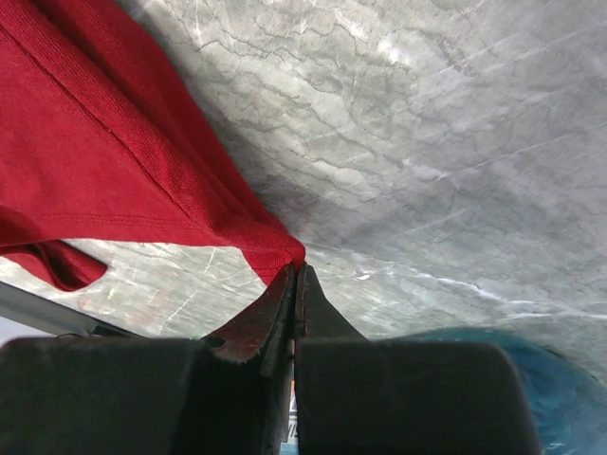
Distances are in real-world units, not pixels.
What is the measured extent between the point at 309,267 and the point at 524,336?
16.5 centimetres

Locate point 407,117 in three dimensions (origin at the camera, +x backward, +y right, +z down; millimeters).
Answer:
(-120, 31, -35)

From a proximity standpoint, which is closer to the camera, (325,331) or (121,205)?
(325,331)

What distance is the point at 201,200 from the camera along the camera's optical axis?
142 millimetres

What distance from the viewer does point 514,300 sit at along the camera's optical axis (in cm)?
19.4

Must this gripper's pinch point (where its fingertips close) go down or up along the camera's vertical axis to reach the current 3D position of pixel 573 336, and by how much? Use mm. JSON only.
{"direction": "down", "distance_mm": 45}

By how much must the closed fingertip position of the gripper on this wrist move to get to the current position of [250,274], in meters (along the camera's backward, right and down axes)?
(-0.077, -0.031, 0.011)

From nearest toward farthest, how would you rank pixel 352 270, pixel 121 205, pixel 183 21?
pixel 183 21, pixel 121 205, pixel 352 270

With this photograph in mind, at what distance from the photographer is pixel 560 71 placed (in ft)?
0.327

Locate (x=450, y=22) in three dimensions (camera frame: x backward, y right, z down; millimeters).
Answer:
(-95, 36, -53)

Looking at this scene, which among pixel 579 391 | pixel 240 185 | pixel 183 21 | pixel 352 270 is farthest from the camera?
pixel 579 391

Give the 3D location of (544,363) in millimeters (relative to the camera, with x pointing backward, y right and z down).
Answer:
(-226, 143, 84)

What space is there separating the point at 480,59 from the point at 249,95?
2.80 inches

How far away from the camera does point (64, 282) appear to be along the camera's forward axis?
0.889 feet

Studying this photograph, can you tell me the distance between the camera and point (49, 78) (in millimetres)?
121

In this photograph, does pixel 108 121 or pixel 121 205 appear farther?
pixel 121 205

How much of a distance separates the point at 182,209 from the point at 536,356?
8.73 inches

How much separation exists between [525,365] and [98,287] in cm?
31.3

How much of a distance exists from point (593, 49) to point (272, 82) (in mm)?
88

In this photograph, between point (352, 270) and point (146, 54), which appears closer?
point (146, 54)

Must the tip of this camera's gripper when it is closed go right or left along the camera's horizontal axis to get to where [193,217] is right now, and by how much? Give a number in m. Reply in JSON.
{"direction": "left", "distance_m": 0.042}

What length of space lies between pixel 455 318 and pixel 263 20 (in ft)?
0.631

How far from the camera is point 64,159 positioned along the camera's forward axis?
16.4 cm

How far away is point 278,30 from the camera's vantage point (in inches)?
4.17

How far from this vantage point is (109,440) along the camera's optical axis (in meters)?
0.029

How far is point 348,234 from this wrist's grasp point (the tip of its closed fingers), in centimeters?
3.8

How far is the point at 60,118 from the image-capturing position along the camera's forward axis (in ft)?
0.462
